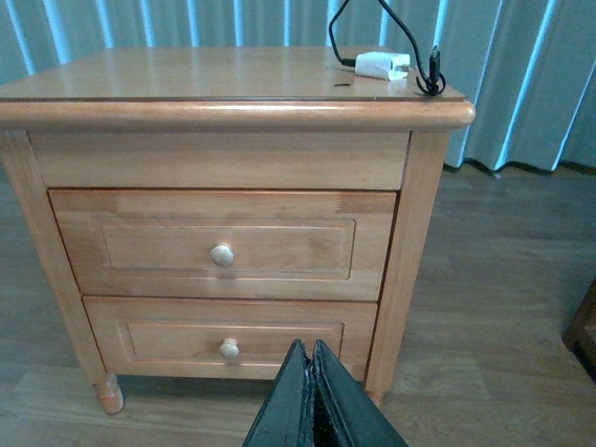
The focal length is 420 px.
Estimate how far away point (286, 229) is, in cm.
45.8
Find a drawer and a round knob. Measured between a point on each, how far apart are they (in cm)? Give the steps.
Drawer: at (135, 243), depth ≈ 47.8 cm
Round knob: at (222, 253), depth ≈ 46.5 cm
Gap in the image plane ≈ 10.2 cm
Depth gap = 47.8 − 46.5 = 1.3 cm
Total distance = √(gap in the image plane² + depth gap²) = √(10.2² + 1.3²) = 10.3 cm
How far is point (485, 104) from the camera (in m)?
1.40
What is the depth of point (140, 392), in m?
0.71
